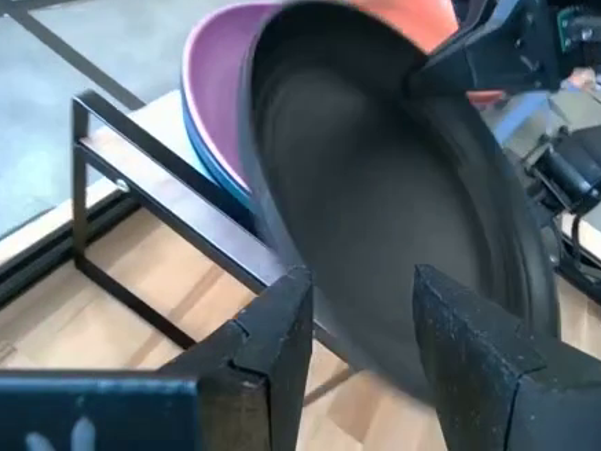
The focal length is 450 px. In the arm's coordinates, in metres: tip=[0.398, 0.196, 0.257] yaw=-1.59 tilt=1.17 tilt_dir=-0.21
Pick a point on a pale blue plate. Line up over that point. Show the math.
Pale blue plate: pixel (209, 150)
Where the gripper would land: below the image
Offset right in the image: about -0.045 m
Offset up in the image: about 0.108 m
Image right, in the arm's axes = (cos(yaw), sin(yaw)) = (cos(-1.59), sin(-1.59)) = (-0.019, -1.000)
Image up, in the arm's axes = (-sin(yaw), cos(yaw)) = (1.000, -0.019)
Move = offset right * image right + offset up * image up = -0.045 * (-0.019, -1.000) + 0.108 * (1.000, -0.019) = (0.109, 0.043) m
Goal = tip + move = (0.398, 0.196) + (0.109, 0.043) = (0.507, 0.239) m
Length of the move = sqrt(0.109^2 + 0.043^2) = 0.117 m
Lined up before moving (within 0.02 m)? 0.117 >= 0.02, so no
